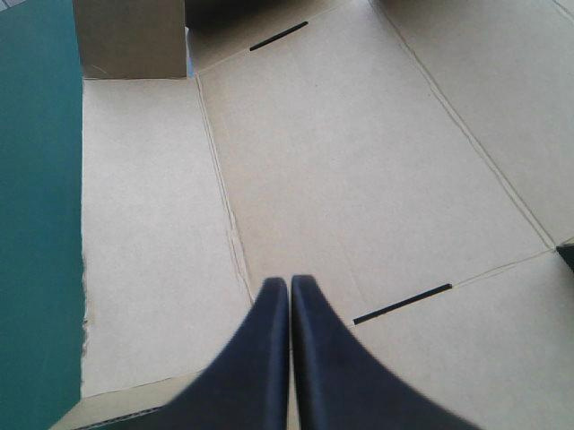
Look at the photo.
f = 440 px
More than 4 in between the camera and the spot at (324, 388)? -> No
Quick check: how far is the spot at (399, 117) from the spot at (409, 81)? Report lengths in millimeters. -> 43 mm
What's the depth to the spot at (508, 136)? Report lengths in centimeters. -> 33 cm or so.
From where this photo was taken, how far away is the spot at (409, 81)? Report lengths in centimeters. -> The camera is 38 cm from the spot at (409, 81).
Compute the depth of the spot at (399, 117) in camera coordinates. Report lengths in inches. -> Roughly 14 in.
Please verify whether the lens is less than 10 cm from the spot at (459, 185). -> No
